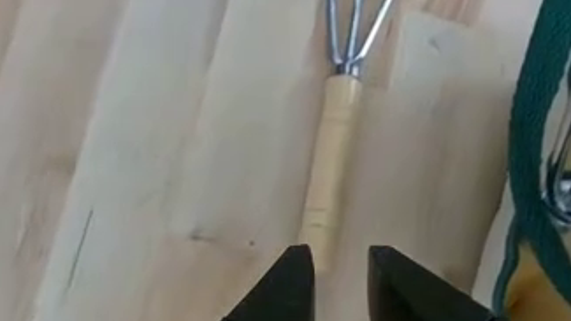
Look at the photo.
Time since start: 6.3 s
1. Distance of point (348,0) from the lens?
295 mm
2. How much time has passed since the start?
6.3 seconds
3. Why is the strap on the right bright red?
It isn't red; it's dark green.
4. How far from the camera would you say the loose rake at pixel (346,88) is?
284 mm
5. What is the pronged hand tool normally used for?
It is used for loosening and raking soil in a garden.
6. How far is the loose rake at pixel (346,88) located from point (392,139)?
34 mm
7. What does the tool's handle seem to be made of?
Wood
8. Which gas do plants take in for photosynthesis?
Carbon dioxide
